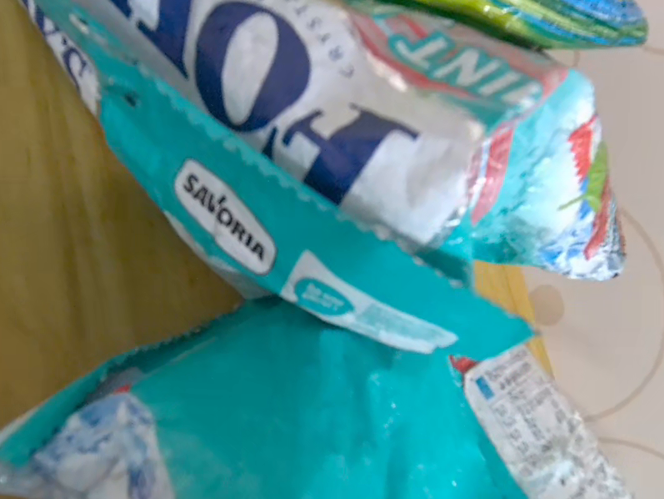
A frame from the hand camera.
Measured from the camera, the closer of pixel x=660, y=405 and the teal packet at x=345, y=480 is the teal packet at x=345, y=480.
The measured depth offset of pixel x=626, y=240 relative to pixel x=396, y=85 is 147 mm.
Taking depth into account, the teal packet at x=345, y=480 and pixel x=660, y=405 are 195 mm apart.
